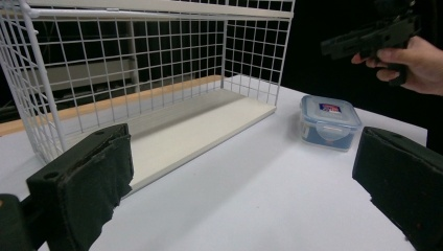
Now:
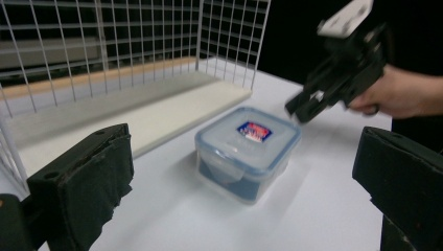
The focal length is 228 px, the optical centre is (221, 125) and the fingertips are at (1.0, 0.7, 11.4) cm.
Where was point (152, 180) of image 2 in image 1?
[181, 193]
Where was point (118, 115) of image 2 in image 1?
[151, 134]
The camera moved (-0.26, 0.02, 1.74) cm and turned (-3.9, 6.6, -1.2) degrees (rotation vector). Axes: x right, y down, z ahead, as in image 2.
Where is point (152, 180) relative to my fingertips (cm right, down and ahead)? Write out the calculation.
Same point in image 1: (181, 193)
Lens distortion: small
With the camera's turn undone = (181, 193) rotated by (3.9, -6.6, 1.2) degrees = (153, 177)
Shift in y = 177 - 180 = -3 px, too small to triangulate
Estimated depth ≈ 25.0 cm
Right of the camera = (x - centre x) · depth / focal length = (152 - 221) · 25.0 / 228 = -7.6 cm
Down from the camera = (y - centre y) · depth / focal length = (180 - 125) · 25.0 / 228 = 6.0 cm
From the fingertips = (right, down, depth) - fingertips = (-7.6, 6.0, 25.0) - (1.0, 0.7, 11.4) = (-8.6, 5.3, 13.6) cm
Would the fingertips close on that exact spot? no
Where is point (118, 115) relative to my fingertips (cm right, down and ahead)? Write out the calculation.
Same point in image 1: (151, 134)
Lens distortion: small
With the camera's turn undone = (151, 134) rotated by (3.9, -6.6, 1.2) degrees = (121, 117)
Shift in x = 121 - 118 = 3 px, too small to triangulate
Estimated depth ≈ 32.7 cm
Right of the camera = (x - centre x) · depth / focal length = (118 - 221) · 32.7 / 228 = -14.8 cm
Down from the camera = (y - centre y) · depth / focal length = (115 - 125) · 32.7 / 228 = -1.4 cm
From the fingertips = (right, down, depth) - fingertips = (-14.8, -1.4, 32.7) - (1.0, 0.7, 11.4) = (-15.8, -2.1, 21.3) cm
Would the fingertips close on that exact spot? no
